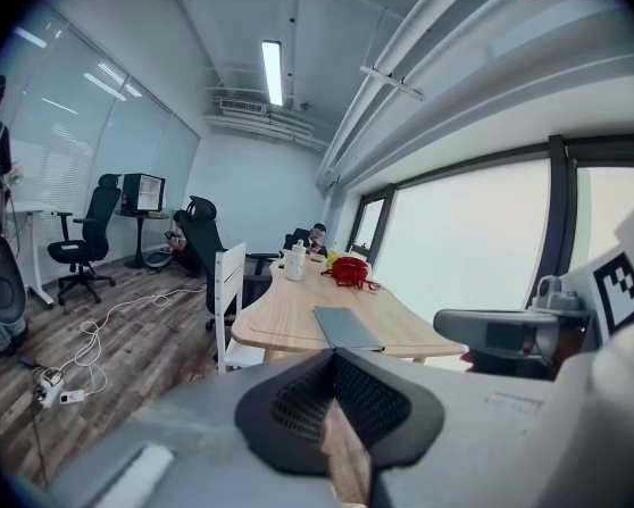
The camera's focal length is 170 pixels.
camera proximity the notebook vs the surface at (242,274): The notebook.
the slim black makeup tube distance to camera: Slim black makeup tube not found.
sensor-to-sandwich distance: Not found.
